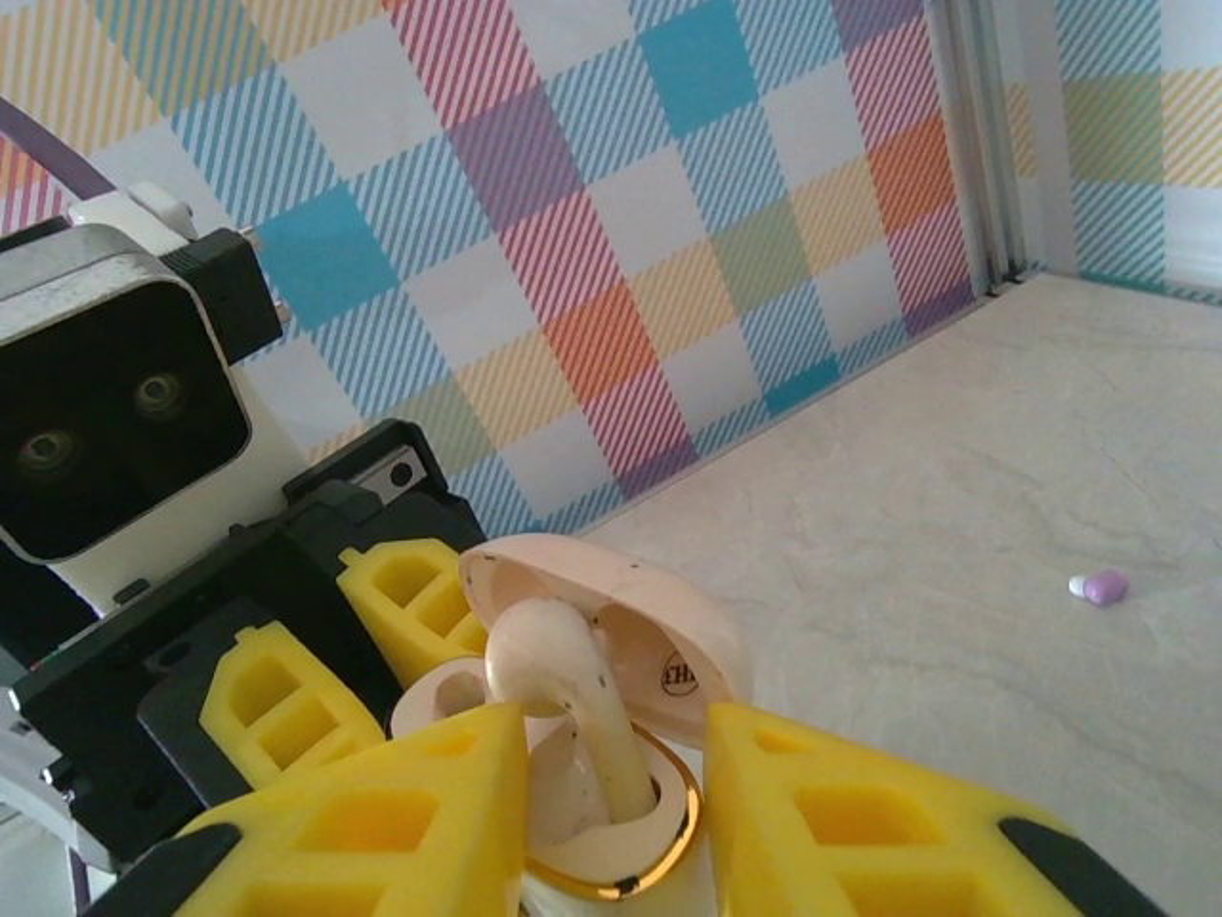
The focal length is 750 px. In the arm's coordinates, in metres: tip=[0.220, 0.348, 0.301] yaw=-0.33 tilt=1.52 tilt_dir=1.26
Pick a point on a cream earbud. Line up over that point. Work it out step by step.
Cream earbud: pixel (554, 669)
Spot straight below the gripper: (614, 744)
Gap right in the image ≈ -0.003 m
Gap up in the image ≈ 0.003 m
Image right, in the arm's axes = (cos(yaw), sin(yaw)) = (cos(-0.33), sin(-0.33)) = (0.946, -0.324)
Image up, in the arm's axes = (-sin(yaw), cos(yaw)) = (0.324, 0.946)
Move = gap right × image right + gap up × image up = -0.003 × (0.946, -0.324) + 0.003 × (0.324, 0.946) = (-0.002, 0.004) m
Target = tip + move = (0.220, 0.348) + (-0.002, 0.004) = (0.218, 0.352) m
Distance to move = √((-0.002)² + 0.004²) = 0.004 m
Lined up before the move (within 0.02 m)? 0.004 < 0.02, so yes
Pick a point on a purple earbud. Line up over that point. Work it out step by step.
Purple earbud: pixel (1098, 587)
Spot straight below the gripper: (614, 744)
Gap right in the image ≈ 0.178 m
Gap up in the image ≈ 0.255 m
Image right, in the arm's axes = (cos(yaw), sin(yaw)) = (cos(-0.33), sin(-0.33)) = (0.946, -0.324)
Image up, in the arm's axes = (-sin(yaw), cos(yaw)) = (0.324, 0.946)
Move = gap right × image right + gap up × image up = 0.178 × (0.946, -0.324) + 0.255 × (0.324, 0.946) = (0.251, 0.184) m
Target = tip + move = (0.220, 0.348) + (0.251, 0.184) = (0.471, 0.532) m
Distance to move = √(0.251² + 0.184²) = 0.311 m
Lined up before the move (within 0.02 m)? 0.311 ≥ 0.02, so no
